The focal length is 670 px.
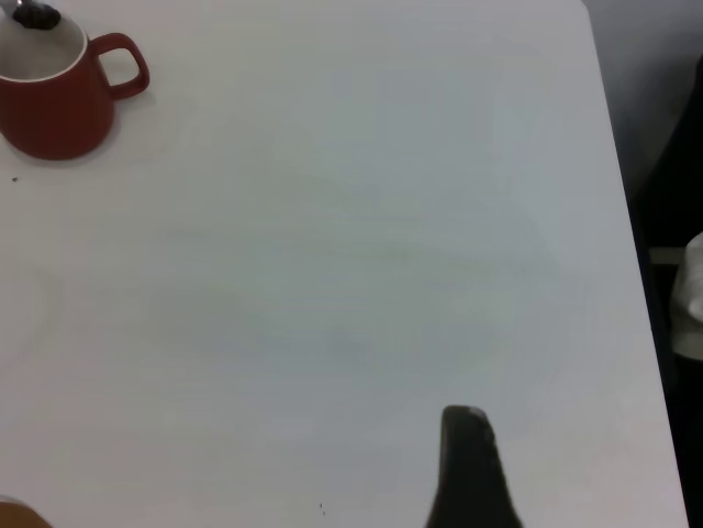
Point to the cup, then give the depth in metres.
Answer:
(55, 105), 0.493 metres

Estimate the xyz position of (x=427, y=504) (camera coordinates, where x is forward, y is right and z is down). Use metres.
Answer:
(0.445, 0.055, 0.155)

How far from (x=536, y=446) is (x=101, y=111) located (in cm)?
41.6

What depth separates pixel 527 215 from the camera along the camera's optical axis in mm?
566

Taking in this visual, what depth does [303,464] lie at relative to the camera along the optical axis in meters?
0.452

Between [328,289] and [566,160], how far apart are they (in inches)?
9.89

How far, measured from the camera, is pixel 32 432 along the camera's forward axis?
0.448 m

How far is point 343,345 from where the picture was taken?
495 millimetres

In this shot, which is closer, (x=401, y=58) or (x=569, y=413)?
(x=569, y=413)

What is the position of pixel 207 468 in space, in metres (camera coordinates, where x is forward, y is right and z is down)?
(0.446, -0.092, 0.132)

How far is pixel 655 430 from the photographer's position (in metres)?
0.482

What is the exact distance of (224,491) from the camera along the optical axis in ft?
1.443

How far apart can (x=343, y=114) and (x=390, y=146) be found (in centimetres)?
5.4

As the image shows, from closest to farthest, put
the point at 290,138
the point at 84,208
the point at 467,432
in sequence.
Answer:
1. the point at 467,432
2. the point at 84,208
3. the point at 290,138

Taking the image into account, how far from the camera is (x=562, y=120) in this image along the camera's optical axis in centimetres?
62.0

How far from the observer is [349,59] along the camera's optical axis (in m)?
0.637

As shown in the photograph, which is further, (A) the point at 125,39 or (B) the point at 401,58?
(B) the point at 401,58

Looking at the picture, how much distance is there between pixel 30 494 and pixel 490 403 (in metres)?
0.313
